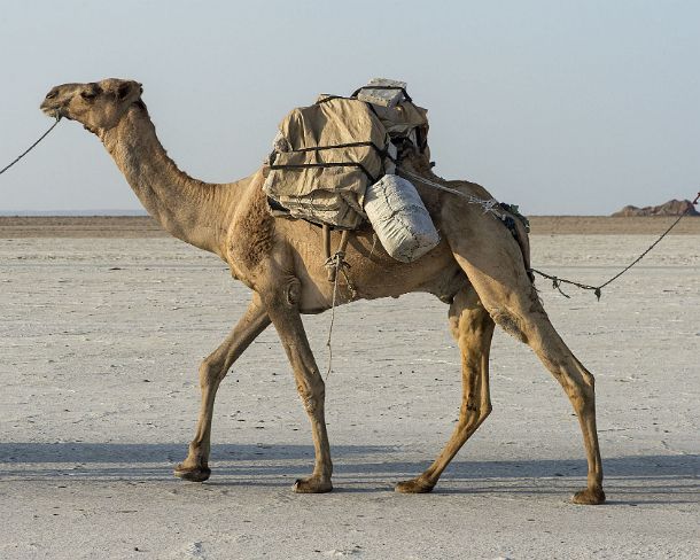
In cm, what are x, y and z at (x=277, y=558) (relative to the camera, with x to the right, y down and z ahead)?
(-36, 137, 1365)

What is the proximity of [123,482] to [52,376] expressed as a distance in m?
9.05

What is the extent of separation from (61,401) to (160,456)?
454cm

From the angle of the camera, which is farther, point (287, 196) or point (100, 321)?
point (100, 321)

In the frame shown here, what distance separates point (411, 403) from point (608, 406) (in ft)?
5.53

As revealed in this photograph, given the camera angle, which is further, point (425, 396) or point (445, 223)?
point (425, 396)

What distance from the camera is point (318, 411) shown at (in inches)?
672

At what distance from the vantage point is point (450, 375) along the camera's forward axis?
26672 millimetres

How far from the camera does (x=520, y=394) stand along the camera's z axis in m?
24.5

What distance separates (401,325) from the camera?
3541 cm

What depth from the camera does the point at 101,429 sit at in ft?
68.8

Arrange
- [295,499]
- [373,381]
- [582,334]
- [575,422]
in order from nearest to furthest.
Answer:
1. [295,499]
2. [575,422]
3. [373,381]
4. [582,334]

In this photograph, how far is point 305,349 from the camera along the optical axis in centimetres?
1723

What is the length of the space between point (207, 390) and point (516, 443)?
306cm

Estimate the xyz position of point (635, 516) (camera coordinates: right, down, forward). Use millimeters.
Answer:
(1596, 1326, 15531)

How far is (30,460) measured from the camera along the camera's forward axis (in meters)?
18.6

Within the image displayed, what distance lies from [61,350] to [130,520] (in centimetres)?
1511

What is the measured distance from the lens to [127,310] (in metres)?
39.4

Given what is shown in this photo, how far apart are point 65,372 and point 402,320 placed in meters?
10.2

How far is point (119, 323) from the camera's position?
36031mm

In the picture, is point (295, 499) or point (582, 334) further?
point (582, 334)

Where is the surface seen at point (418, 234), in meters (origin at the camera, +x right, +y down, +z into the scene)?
(0.38, -0.26, 15.62)

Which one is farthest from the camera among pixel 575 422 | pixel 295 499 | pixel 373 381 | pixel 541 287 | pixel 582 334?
pixel 541 287
